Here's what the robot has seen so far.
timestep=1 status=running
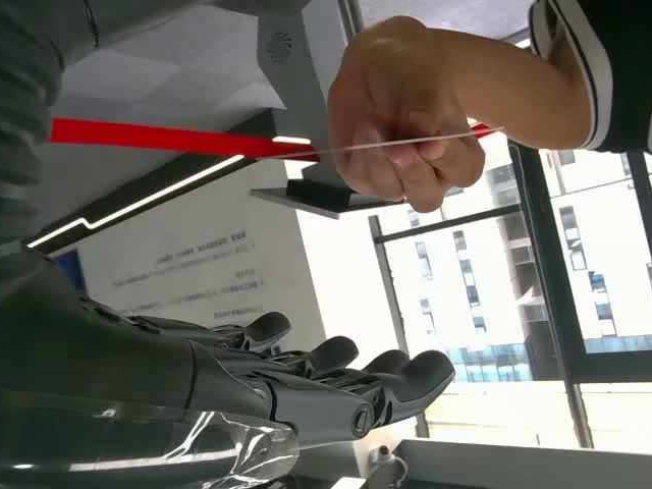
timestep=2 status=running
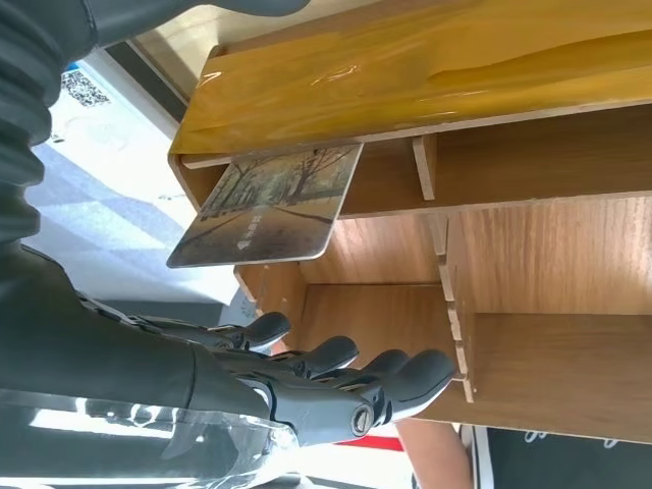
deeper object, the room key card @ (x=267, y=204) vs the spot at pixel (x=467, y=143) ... spot at pixel (x=467, y=143)
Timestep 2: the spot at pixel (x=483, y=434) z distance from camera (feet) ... 3
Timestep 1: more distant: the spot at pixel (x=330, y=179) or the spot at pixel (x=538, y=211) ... spot at pixel (x=538, y=211)
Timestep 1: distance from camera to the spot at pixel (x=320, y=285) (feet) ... 11
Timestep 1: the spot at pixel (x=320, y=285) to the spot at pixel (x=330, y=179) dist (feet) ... 7
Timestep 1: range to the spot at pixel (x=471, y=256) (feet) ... 12
